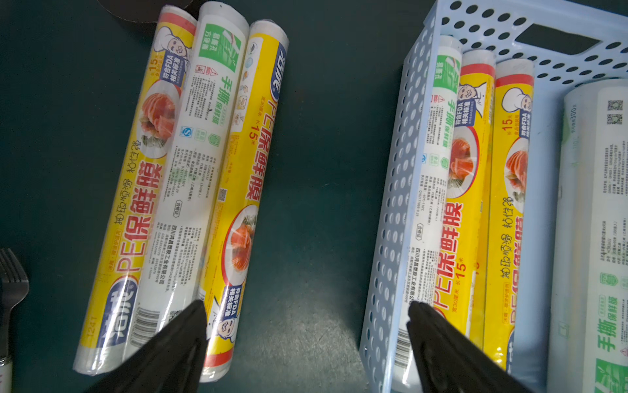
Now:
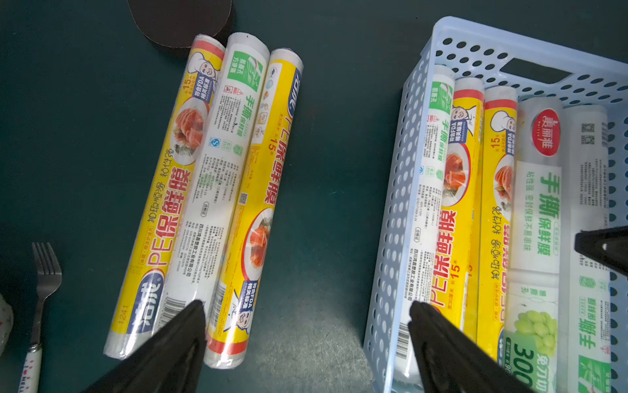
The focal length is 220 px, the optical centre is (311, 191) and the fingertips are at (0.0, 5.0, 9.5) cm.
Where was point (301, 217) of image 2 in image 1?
[290, 212]
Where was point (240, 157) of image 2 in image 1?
[217, 148]
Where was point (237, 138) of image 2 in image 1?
[213, 126]
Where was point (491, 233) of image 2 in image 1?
[501, 227]
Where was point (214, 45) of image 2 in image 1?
[183, 18]
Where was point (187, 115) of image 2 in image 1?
[155, 100]
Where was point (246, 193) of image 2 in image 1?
[225, 189]
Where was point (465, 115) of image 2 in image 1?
[473, 93]
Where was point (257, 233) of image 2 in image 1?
[239, 233]
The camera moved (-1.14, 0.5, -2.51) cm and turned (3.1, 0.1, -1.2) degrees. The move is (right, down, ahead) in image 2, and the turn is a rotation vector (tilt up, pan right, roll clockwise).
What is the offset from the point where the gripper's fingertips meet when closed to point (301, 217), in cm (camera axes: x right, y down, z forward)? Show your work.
In image 1: (290, 212)
Lens distortion: small
Without the rotation = (290, 212) rotated by (-3.1, -0.1, 1.2) degrees = (289, 224)
Shift in x = 289 - 301 = -12 px
Pixels from centre = 289 - 311 = -22 px
Depth = (focal length * move right - pixels from centre * move ahead) / shift = (220 * (-1.14) - (-22) * (-2.51)) / (-12) = (-250.8 - 55.22) / (-12) = -306.02 / (-12) = 25.5 cm
Right of the camera ~ -1.1 cm
Down from the camera ~ 2.8 cm
Offset = (right, down, depth) - fingertips = (-1.1, 2.8, 25.5) - (0.0, 5.0, 9.5) = (-1.1, -2.2, 16.0) cm
Between the fingers? no
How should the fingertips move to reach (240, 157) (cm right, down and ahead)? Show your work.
In image 1: (217, 148)
Lens distortion: small
Without the rotation = (217, 148) rotated by (-3.1, -0.1, 1.2) degrees = (218, 158)
Shift in x = 218 - 240 = -22 px
Pixels from centre = 218 - 311 = -93 px
Depth = (focal length * move right - pixels from centre * move ahead) / shift = (220 * (-1.14) - (-93) * (-2.51)) / (-22) = (-250.8 - 233.43) / (-22) = -484.23 / (-22) = 22.0 cm
Right of the camera ~ -7.1 cm
Down from the camera ~ -3.2 cm
Offset = (right, down, depth) - fingertips = (-7.1, -3.2, 22.0) - (0.0, 5.0, 9.5) = (-7.1, -8.2, 12.5) cm
Between the fingers? no
